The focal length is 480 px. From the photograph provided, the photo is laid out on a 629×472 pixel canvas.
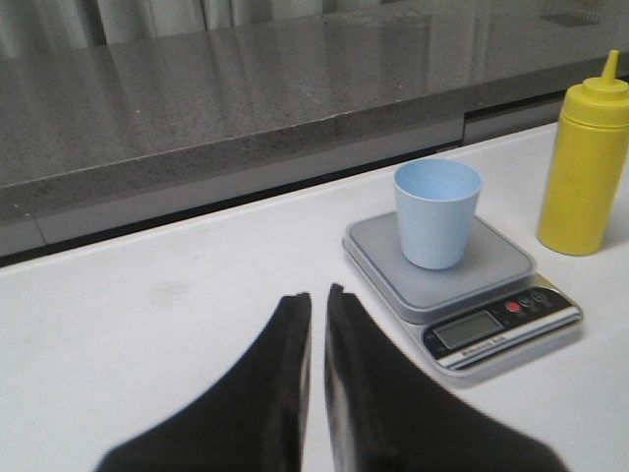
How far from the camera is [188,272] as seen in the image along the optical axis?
1.727ft

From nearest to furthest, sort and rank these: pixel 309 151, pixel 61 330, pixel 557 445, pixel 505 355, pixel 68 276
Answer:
pixel 557 445 < pixel 505 355 < pixel 61 330 < pixel 68 276 < pixel 309 151

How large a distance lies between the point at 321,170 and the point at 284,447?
23.93 inches

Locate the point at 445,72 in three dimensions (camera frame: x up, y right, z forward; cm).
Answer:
(21.6, 19.9, 73.9)

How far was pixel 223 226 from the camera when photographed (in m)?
0.60

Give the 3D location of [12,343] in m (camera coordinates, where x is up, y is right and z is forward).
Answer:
(-0.121, -0.284, 0.455)

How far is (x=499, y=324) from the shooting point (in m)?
0.41

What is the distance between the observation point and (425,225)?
411mm

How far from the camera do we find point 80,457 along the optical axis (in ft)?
1.17

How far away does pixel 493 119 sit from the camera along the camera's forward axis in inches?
29.40

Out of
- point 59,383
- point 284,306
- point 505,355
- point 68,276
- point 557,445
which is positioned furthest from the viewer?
point 68,276

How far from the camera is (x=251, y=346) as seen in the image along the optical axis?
92 mm

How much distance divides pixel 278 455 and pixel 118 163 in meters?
0.54

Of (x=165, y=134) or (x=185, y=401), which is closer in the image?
(x=185, y=401)

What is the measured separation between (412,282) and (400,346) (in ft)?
0.19

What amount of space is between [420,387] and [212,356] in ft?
1.25

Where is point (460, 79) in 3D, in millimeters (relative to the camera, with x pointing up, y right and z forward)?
(197, 212, 708)

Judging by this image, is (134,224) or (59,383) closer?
(59,383)

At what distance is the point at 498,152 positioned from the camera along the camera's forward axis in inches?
28.03

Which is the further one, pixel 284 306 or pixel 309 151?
pixel 309 151

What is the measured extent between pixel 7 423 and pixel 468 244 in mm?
428

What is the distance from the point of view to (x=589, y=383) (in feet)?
1.24

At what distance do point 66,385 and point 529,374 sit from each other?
0.38 metres
